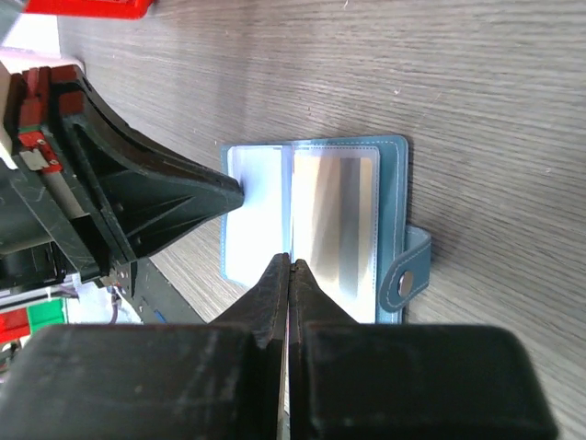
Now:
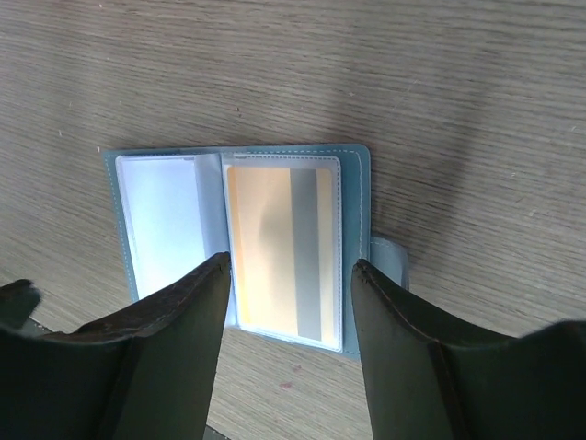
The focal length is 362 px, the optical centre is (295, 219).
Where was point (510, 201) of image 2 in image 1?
[544, 199]
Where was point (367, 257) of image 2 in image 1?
[401, 245]
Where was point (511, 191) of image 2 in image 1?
[546, 188]
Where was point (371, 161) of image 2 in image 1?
[410, 154]
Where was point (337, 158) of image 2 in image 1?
[377, 148]
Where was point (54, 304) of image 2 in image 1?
[178, 266]
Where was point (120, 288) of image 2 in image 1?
[217, 257]
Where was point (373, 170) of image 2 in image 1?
[412, 163]
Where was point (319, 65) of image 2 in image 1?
[372, 68]
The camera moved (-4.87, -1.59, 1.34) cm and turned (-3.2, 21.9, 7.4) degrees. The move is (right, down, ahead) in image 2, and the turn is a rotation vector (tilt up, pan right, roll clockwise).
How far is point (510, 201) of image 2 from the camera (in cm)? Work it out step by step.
Same point in image 1: (544, 199)
Lens distortion: small
With the camera's turn undone = (544, 199) rotated by (3.2, -21.9, -7.4) degrees = (372, 164)
Disparity in x = 372 - 510 = -138 px
Pixels from centre = 372 - 295 = 77 px
Depth = (focal length × move right - pixels from centre × move ahead) / disparity = (362 × (-4.87) - 77 × 1.34) / (-138) = (-1762.94 - 103.18) / (-138) = -1866.12 / (-138) = 13.5 cm
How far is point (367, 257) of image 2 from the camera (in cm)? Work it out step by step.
Same point in image 1: (401, 245)
Lens distortion: small
With the camera's turn undone = (401, 245) rotated by (3.2, -21.9, -7.4) degrees = (261, 219)
Disparity in x = 261 - 367 = -106 px
Pixels from centre = 261 - 295 = -34 px
Depth = (focal length × move right - pixels from centre × move ahead) / disparity = (362 × (-4.87) - (-34) × 1.34) / (-106) = (-1762.94 - (-45.56)) / (-106) = -1717.38 / (-106) = 16.2 cm
